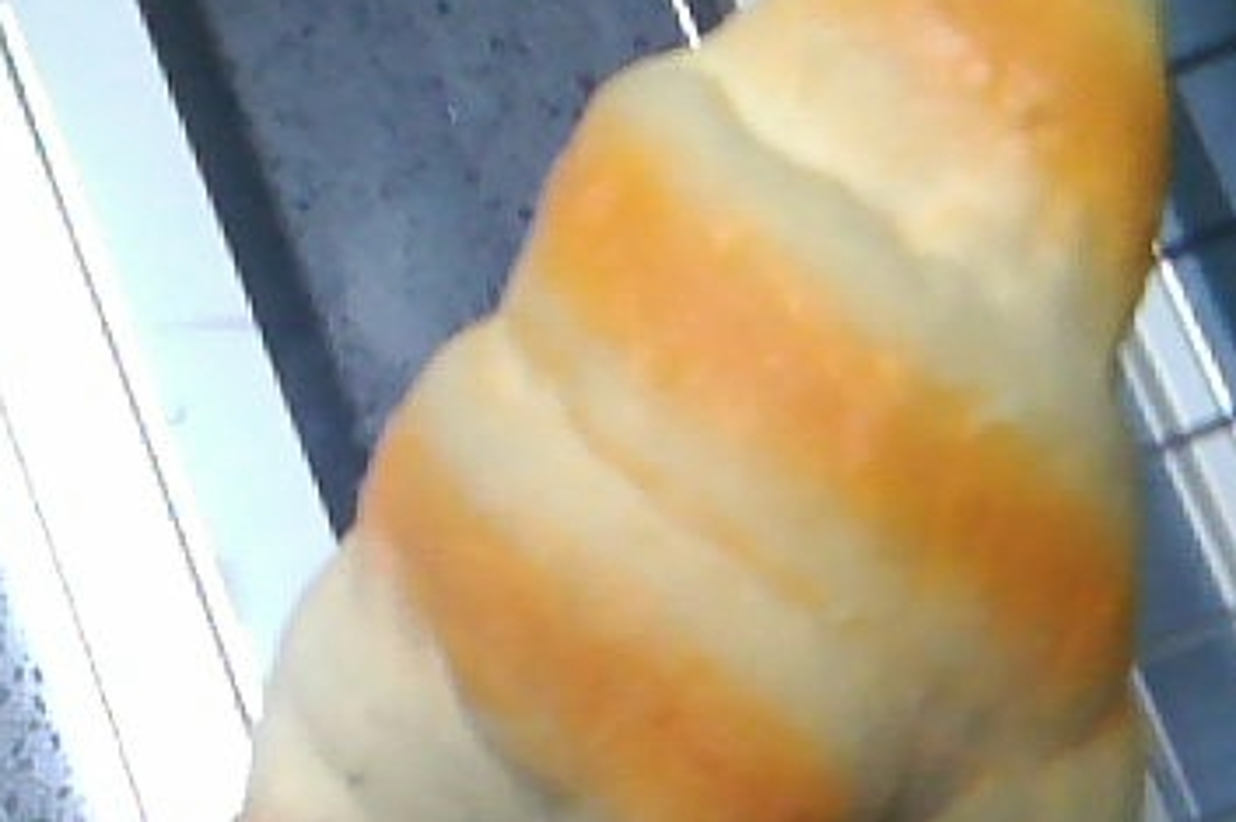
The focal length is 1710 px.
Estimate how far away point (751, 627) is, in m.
0.10
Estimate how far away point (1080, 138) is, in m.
0.11
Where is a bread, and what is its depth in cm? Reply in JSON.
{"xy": [726, 589], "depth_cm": 10.0}
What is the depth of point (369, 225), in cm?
29.5
